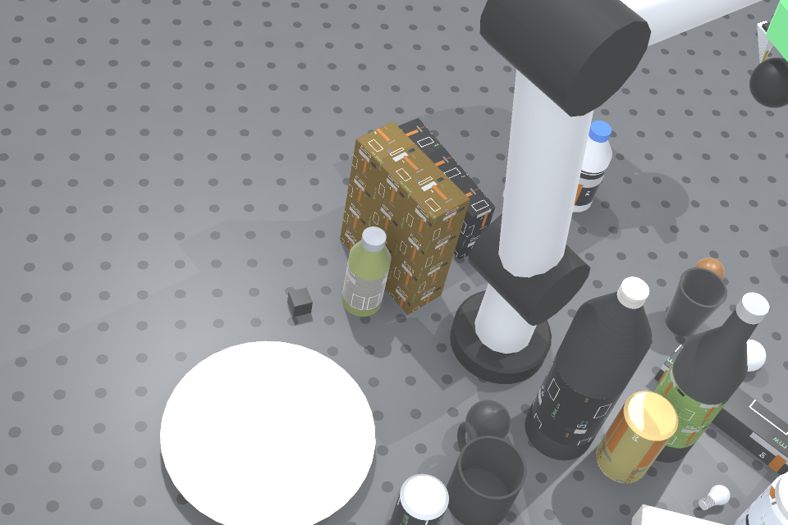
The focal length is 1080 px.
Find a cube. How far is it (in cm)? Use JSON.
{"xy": [300, 302], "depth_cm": 140.9}
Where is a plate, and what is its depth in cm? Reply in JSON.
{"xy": [268, 435], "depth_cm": 131.1}
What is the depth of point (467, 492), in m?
1.228
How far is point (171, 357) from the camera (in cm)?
136.2
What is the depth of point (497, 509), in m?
1.238
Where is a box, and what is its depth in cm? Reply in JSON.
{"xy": [405, 213], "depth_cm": 133.5}
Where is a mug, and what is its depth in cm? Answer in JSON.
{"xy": [487, 476], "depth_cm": 131.9}
